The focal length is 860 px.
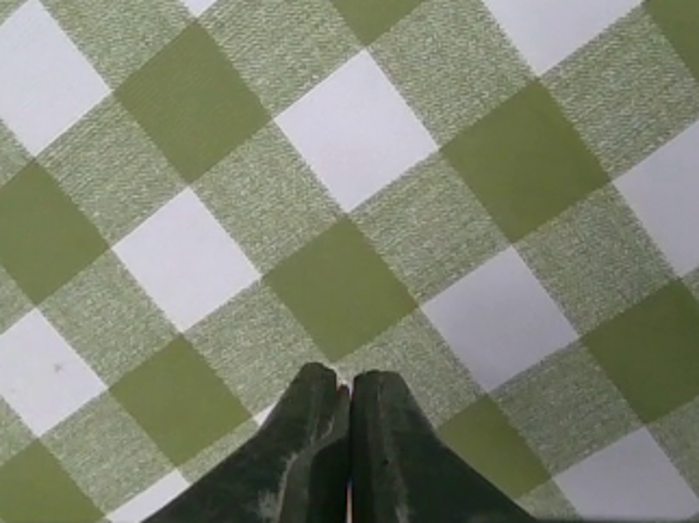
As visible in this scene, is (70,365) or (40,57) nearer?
(40,57)

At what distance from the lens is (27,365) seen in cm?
20.2

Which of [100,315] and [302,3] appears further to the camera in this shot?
[100,315]

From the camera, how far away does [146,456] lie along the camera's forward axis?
205mm

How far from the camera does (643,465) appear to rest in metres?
0.188

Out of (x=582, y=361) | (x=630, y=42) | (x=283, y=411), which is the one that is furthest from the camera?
(x=582, y=361)

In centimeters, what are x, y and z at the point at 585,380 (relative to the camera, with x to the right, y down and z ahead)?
(5.1, 2.6, 18.4)

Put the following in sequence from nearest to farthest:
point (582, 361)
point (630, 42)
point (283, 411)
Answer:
point (283, 411) → point (630, 42) → point (582, 361)

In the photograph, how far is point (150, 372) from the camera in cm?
19.8

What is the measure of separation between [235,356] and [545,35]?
9.6 cm

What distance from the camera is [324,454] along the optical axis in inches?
3.86

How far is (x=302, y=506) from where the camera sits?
81 mm

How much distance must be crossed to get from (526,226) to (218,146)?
0.066 m

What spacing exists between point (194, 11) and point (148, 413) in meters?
0.092

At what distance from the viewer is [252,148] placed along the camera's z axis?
0.179m

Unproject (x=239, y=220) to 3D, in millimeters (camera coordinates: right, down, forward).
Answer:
(-24, -9, 184)

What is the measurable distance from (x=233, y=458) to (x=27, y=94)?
11.7 centimetres

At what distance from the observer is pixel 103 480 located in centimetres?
20.9

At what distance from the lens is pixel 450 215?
6.98 inches

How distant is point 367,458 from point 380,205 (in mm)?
89

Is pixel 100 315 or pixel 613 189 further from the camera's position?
pixel 100 315

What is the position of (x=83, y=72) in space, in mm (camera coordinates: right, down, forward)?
(-56, -39, 179)

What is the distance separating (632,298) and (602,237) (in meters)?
0.015
